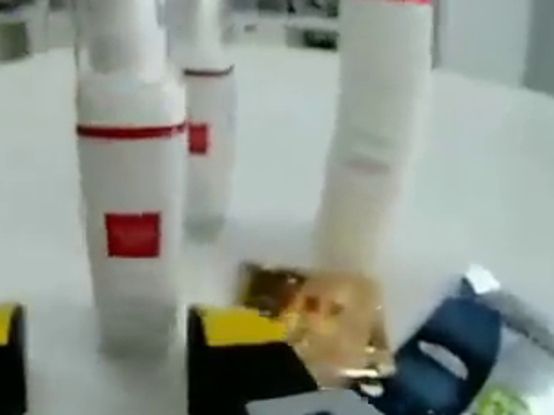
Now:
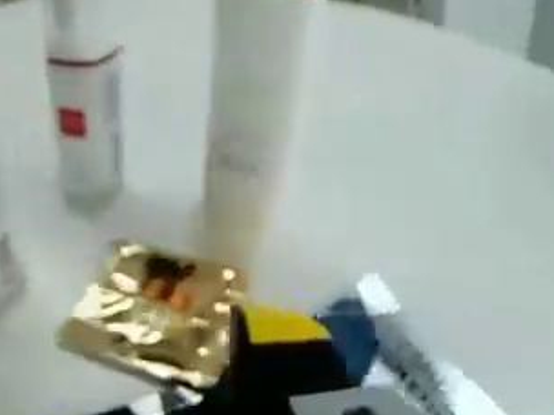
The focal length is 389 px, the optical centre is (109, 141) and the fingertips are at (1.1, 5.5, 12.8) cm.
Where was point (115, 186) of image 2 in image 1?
[225, 209]
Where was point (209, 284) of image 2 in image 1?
[351, 292]
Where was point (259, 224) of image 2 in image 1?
[380, 228]
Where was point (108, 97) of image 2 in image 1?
[228, 113]
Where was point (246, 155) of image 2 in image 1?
[376, 157]
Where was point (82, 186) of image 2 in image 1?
[198, 208]
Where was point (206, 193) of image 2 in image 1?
[327, 205]
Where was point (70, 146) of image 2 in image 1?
[195, 164]
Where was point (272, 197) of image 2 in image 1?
[392, 200]
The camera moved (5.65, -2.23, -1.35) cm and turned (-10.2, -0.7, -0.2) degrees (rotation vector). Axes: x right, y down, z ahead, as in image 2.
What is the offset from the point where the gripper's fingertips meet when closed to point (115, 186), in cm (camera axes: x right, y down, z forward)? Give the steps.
Match in image 1: (225, 209)
Lens distortion: small
With the camera's turn undone = (225, 209) rotated by (10.2, 0.7, 0.2) degrees = (228, 140)
Shift in x = 228 − 115 = 113 px
Pixels from centre = 228 − 109 = 119 px
Depth = (focal length × move right − pixels from centre × move ahead) ÷ shift = (389 × 5.65 − 119 × (-1.35)) ÷ 113 = (2197.85 − (-160.65)) ÷ 113 = 2358.5 ÷ 113 = 20.9 cm
Right of the camera = (x − centre x) × depth ÷ focal length = (115 − 109) × 20.9 ÷ 389 = 0.3 cm
Down from the camera = (y − centre y) × depth ÷ focal length = (186 − 141) × 20.9 ÷ 389 = 2.4 cm
Offset = (right, down, depth) − fingertips = (0.3, 2.4, 20.9) − (1.1, 5.5, 12.8) = (-0.8, -3.1, 8.1) cm
Between the fingers? no
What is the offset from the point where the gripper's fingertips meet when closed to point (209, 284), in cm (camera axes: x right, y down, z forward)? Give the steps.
Match in image 1: (351, 292)
Lens distortion: too large to triangulate
Depth by eye ≈ 15.5 cm
Right of the camera ≈ 4.3 cm
Down from the camera ≈ 6.2 cm
Offset = (right, down, depth) − fingertips = (4.3, 6.2, 15.5) − (1.1, 5.5, 12.8) = (3.2, 0.7, 2.7) cm
Between the fingers? no
